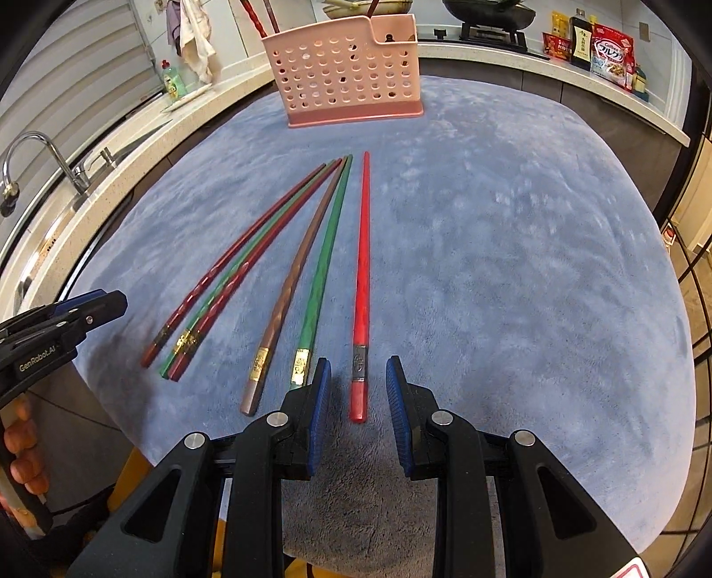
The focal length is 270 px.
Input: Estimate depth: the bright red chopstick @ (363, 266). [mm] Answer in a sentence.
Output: I'd estimate 172 mm.
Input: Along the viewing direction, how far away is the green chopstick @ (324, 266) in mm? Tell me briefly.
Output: Roughly 177 mm from the viewpoint.
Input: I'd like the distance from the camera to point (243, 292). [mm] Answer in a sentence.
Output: Point (243, 292) sits about 179 mm away.
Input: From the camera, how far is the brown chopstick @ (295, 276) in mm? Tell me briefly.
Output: About 176 mm.
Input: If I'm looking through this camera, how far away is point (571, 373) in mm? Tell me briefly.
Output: Roughly 116 mm.
